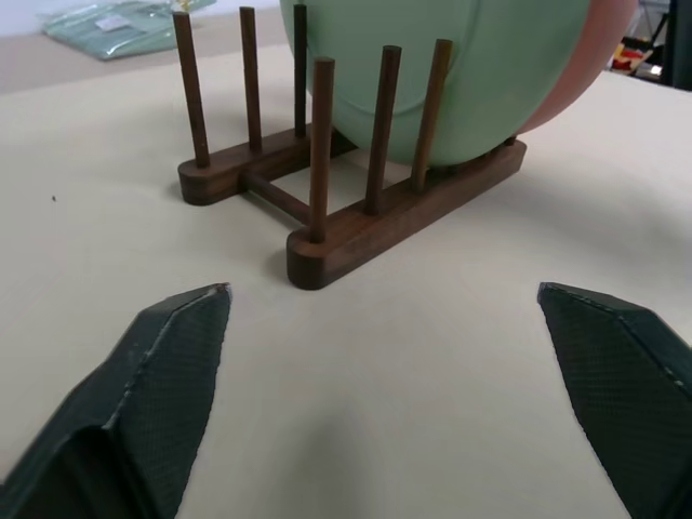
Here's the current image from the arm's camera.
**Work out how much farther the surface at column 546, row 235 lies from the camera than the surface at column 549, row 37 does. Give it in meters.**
Compared with the surface at column 549, row 37, the surface at column 546, row 235 is farther from the lens by 0.047 metres.

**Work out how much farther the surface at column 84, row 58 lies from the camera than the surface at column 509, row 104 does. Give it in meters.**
Compared with the surface at column 509, row 104, the surface at column 84, row 58 is farther from the lens by 0.209 metres.

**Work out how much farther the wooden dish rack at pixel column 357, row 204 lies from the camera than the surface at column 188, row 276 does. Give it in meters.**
Compared with the surface at column 188, row 276, the wooden dish rack at pixel column 357, row 204 is farther from the lens by 0.036 metres.

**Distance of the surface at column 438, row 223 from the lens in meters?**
The camera sees the surface at column 438, row 223 at a depth of 0.232 metres.

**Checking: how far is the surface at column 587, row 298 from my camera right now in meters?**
Measured from the camera, the surface at column 587, row 298 is 0.082 metres away.

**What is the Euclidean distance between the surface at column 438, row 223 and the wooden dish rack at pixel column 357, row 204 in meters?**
The direct distance between the surface at column 438, row 223 and the wooden dish rack at pixel column 357, row 204 works out to 0.048 metres.

